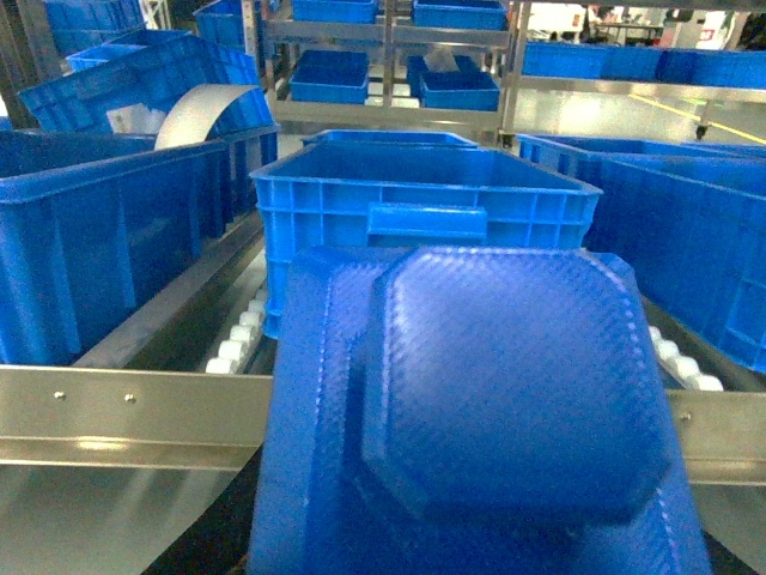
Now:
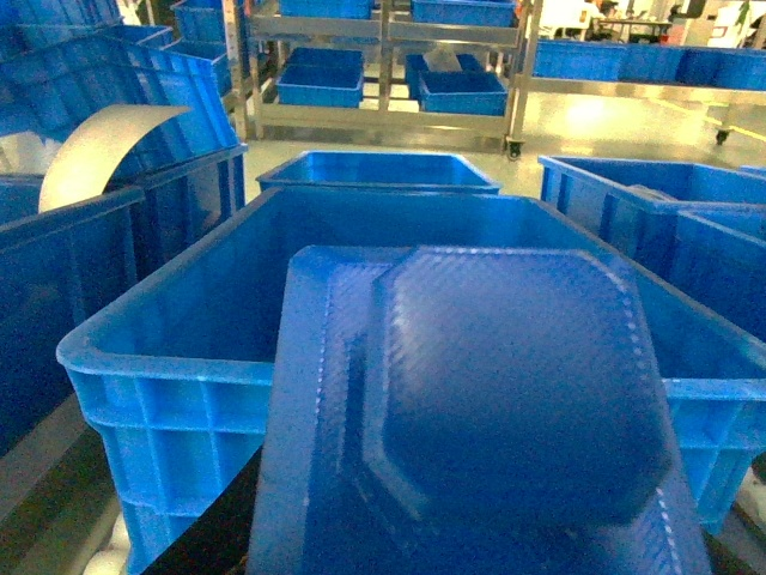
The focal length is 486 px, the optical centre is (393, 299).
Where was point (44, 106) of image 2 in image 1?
[154, 85]
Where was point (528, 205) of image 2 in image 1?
[497, 154]
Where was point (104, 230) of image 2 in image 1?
[205, 165]
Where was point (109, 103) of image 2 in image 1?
[198, 83]
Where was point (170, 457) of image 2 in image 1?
[300, 229]
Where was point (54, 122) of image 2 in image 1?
[159, 97]
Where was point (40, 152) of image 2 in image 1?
[147, 119]
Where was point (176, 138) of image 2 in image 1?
[237, 112]
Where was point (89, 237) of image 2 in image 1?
[199, 167]
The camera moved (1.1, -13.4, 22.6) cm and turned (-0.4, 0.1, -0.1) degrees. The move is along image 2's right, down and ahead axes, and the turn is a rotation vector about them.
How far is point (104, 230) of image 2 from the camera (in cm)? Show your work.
In image 1: (205, 165)
Lens distortion: small
With the camera's turn undone = (205, 165) rotated by (0.4, -0.1, 0.1) degrees = (204, 161)
Shift in x = 204 - 104 = 100 px
Pixels from centre = 204 - 393 = -189 px
Depth = (focal length * move right - pixels from centre * move ahead) / shift = (486 * 1.1 - (-189) * 22.6) / 100 = (534.6 - (-4271.4)) / 100 = 4806 / 100 = 48.1 cm
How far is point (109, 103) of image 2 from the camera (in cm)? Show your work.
In image 1: (198, 83)
Lens distortion: small
With the camera's turn undone = (198, 83) rotated by (0.4, -0.1, 0.1) degrees = (197, 78)
Shift in x = 197 - 109 = 88 px
Pixels from centre = 197 - 393 = -196 px
Depth = (focal length * move right - pixels from centre * move ahead) / shift = (486 * 1.1 - (-196) * 22.6) / 88 = (534.6 - (-4429.6)) / 88 = 4964.2 / 88 = 56.4 cm
